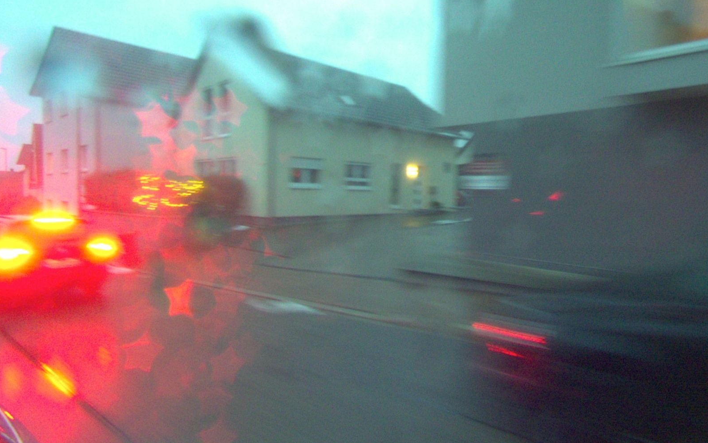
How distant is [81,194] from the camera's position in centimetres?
2120

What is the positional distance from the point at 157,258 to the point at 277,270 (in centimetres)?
551

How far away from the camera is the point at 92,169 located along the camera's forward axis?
780 inches

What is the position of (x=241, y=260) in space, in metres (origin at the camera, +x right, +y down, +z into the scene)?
(-2.97, 0.99, 11.87)

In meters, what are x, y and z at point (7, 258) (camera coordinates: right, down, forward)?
(-5.17, 0.54, 6.74)

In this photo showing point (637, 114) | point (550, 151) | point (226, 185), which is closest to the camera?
point (637, 114)

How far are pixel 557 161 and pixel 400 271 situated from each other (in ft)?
11.1

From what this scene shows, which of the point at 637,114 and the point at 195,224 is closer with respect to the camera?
the point at 637,114

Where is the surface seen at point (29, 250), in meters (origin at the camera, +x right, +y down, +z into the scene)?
(-4.92, 0.43, 6.84)

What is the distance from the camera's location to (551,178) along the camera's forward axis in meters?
6.97

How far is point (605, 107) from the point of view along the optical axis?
6326 millimetres

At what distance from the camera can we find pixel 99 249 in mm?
7656

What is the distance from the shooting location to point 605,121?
6.32 meters

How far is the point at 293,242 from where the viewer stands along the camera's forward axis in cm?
1316

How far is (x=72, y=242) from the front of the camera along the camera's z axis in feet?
23.7

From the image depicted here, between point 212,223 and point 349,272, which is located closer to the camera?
point 349,272

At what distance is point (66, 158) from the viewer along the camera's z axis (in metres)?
24.0

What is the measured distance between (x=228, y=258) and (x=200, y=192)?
3.86m

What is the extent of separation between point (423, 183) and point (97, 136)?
1521 centimetres

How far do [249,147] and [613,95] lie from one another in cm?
1276

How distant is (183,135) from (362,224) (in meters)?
10.0

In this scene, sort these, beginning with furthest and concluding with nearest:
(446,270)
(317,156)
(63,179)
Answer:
(63,179) → (317,156) → (446,270)
